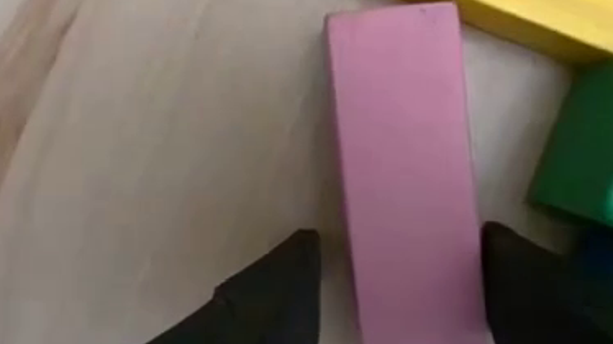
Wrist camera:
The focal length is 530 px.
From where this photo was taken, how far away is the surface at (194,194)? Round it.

approx. 4 inches

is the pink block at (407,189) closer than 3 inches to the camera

no

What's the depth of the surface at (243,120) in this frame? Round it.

approx. 4 inches

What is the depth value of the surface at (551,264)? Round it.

approx. 3 inches

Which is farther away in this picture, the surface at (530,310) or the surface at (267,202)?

the surface at (267,202)

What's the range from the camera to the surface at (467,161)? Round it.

approx. 4 inches

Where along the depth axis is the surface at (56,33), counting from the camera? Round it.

approx. 4 inches

